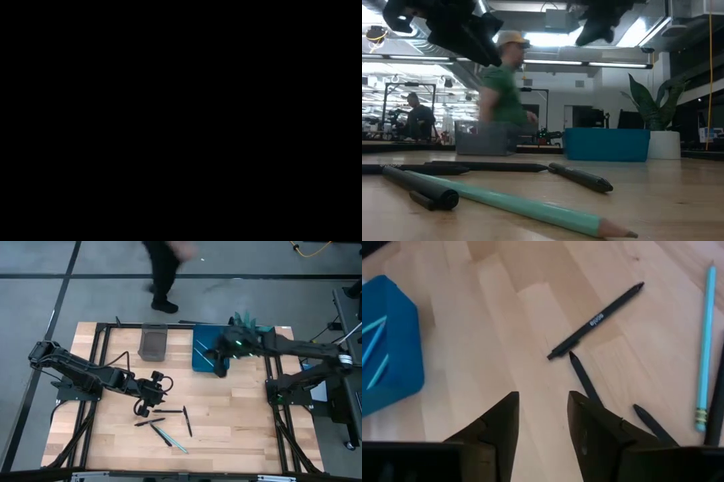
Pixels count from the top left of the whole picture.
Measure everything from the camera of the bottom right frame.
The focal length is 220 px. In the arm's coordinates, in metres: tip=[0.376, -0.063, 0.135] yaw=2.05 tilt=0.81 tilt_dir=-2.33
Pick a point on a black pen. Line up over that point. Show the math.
Black pen: pixel (596, 321)
Going straight down, the gripper lands at: (578, 430)
Offset right in the image: about 0.036 m
Offset up in the image: about 0.121 m
Image right, in the arm's axes = (cos(yaw), sin(yaw)) = (cos(2.05), sin(2.05)) = (-0.461, 0.887)
Image up, in the arm's axes = (-sin(yaw), cos(yaw)) = (-0.887, -0.461)
Move = offset right * image right + offset up * image up = 0.036 * (-0.461, 0.887) + 0.121 * (-0.887, -0.461) = (-0.124, -0.024) m
Goal = tip + move = (0.376, -0.063) + (-0.124, -0.024) = (0.252, -0.087) m
Length of the move = sqrt((-0.124)^2 + (-0.024)^2) = 0.126 m
Lined up already (within 0.02 m)? 0.126 >= 0.02, so no
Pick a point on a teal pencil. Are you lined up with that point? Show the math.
Teal pencil: pixel (705, 349)
Going straight down, the gripper lands at: (578, 430)
Offset right in the image: about 0.133 m
Offset up in the image: about 0.072 m
Image right, in the arm's axes = (cos(yaw), sin(yaw)) = (cos(2.05), sin(2.05)) = (-0.461, 0.887)
Image up, in the arm's axes = (-sin(yaw), cos(yaw)) = (-0.887, -0.461)
Move = offset right * image right + offset up * image up = 0.133 * (-0.461, 0.887) + 0.072 * (-0.887, -0.461) = (-0.125, 0.085) m
Goal = tip + move = (0.376, -0.063) + (-0.125, 0.085) = (0.251, 0.022) m
Length of the move = sqrt((-0.125)^2 + 0.085^2) = 0.151 m
Lined up (within 0.02 m)? 0.151 >= 0.02, so no
